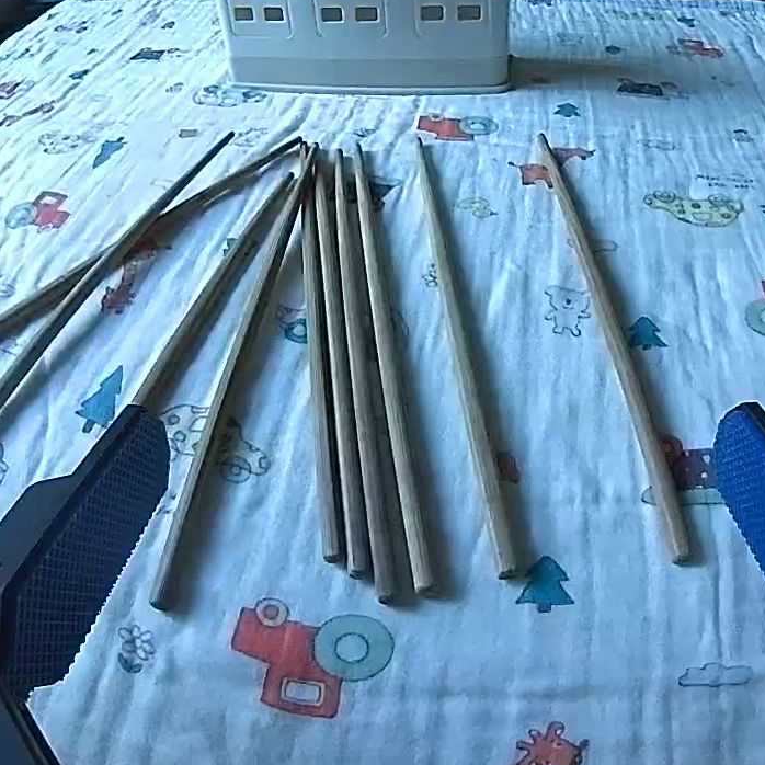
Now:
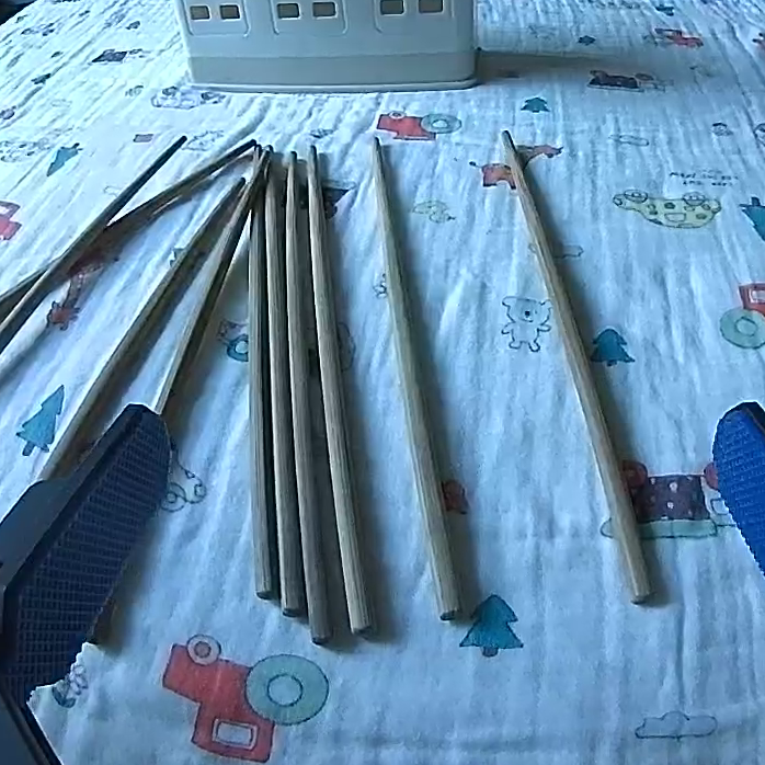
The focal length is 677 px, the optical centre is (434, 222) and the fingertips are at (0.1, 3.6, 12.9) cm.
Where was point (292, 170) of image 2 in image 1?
[339, 166]
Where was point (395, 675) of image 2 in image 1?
[456, 631]
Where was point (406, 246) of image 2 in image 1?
[452, 239]
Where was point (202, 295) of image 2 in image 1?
[258, 282]
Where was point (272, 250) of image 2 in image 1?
[324, 241]
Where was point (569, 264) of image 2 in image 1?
[605, 258]
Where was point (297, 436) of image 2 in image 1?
[357, 413]
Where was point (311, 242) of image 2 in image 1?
[362, 234]
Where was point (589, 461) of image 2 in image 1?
[629, 435]
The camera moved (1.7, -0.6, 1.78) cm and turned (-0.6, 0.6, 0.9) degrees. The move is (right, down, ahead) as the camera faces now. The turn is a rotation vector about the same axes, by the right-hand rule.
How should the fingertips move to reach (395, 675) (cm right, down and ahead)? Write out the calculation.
Match in image 1: (456, 631)
Lens distortion: too large to triangulate
Depth ≈ 15.0 cm
Right of the camera ≈ -1.0 cm
Down from the camera ≈ 12.0 cm
From the fingertips = (right, down, depth) - fingertips = (-1.0, 12.0, 15.0) - (0.1, 3.6, 12.9) = (-1.1, 8.4, 2.1) cm
Between the fingers? no
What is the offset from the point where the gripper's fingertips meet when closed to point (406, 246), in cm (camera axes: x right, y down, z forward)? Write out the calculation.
Match in image 1: (452, 239)
Lens distortion: small
Without the rotation = (452, 239) rotated by (0.6, -0.6, -0.9) degrees = (445, 232)
Parallax in x = 445 - 406 = 39 px
Pixels from centre = 445 - 434 = 11 px
Depth = (focal length · move right - pixels from centre · move ahead) / parallax = (677 · 1.7 - 11 · 1.78) / 39 = (1150.9 - 19.58) / 39 = 1131.32 / 39 = 29.0 cm
Right of the camera = (x - centre x) · depth / focal length = (406 - 434) · 29.0 / 677 = -1.2 cm
Down from the camera = (y - centre y) · depth / focal length = (246 - 222) · 29.0 / 677 = 1.0 cm
From the fingertips = (right, down, depth) - fingertips = (-1.2, 1.0, 29.0) - (0.1, 3.6, 12.9) = (-1.3, -2.6, 16.1) cm
Between the fingers? no
